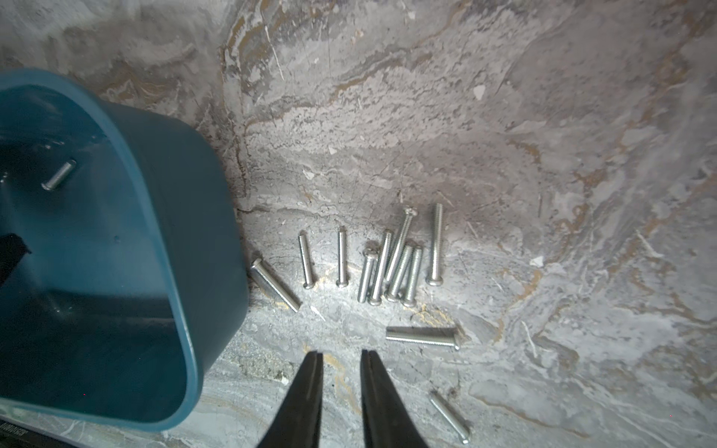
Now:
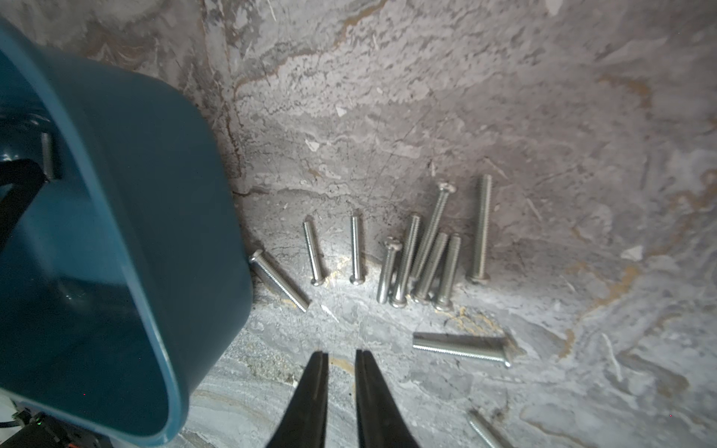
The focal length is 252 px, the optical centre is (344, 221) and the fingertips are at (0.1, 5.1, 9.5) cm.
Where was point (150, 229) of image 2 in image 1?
[182, 239]
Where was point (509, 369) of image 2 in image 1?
[459, 353]
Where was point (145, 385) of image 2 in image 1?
[149, 382]
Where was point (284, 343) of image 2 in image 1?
[275, 342]
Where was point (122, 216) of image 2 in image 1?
[166, 229]
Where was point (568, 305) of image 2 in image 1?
[498, 301]
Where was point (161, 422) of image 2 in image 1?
[175, 405]
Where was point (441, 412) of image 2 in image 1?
[409, 394]
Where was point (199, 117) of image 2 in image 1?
[212, 146]
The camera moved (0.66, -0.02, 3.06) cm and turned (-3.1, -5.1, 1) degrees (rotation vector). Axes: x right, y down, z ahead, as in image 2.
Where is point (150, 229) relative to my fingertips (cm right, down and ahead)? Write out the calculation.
Same point in image 1: (182, 239)
Lens distortion: small
Corrected for the turn = (182, 239) rotated by (3.1, 5.1, -1) degrees = (213, 227)
Disparity in x = 213 - 150 = 63 px
Pixels from centre = 213 - 344 = -131 px
Depth = (focal length * move right - pixels from centre * move ahead) / disparity = (252 * 0.66 - (-131) * 3.06) / 63 = (166.32 - (-400.86)) / 63 = 567.18 / 63 = 9.0 cm
Right of the camera = (x - centre x) * depth / focal length = (150 - 344) * 9.0 / 252 = -6.9 cm
Down from the camera = (y - centre y) * depth / focal length = (229 - 221) * 9.0 / 252 = 0.3 cm
From the fingertips = (right, down, depth) - fingertips = (-6.9, 0.3, 9.0) - (0.1, 5.1, 9.5) = (-7.0, -4.8, -0.5) cm
Would the fingertips close on that exact spot? no
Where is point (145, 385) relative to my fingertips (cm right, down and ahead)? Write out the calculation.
Same point in image 1: (149, 382)
Lens distortion: small
Corrected for the turn = (149, 382) rotated by (3.1, 5.1, -1) degrees = (190, 358)
Disparity in x = 190 - 145 = 45 px
Pixels from centre = 190 - 344 = -154 px
Depth = (focal length * move right - pixels from centre * move ahead) / disparity = (252 * 0.66 - (-154) * 3.06) / 45 = (166.32 - (-471.24)) / 45 = 637.56 / 45 = 14.2 cm
Right of the camera ≈ -11.2 cm
Down from the camera ≈ 8.7 cm
From the fingertips = (right, down, depth) - fingertips = (-11.2, 8.7, 14.2) - (0.1, 5.1, 9.5) = (-11.3, 3.6, 4.7) cm
Would the fingertips close on that exact spot? no
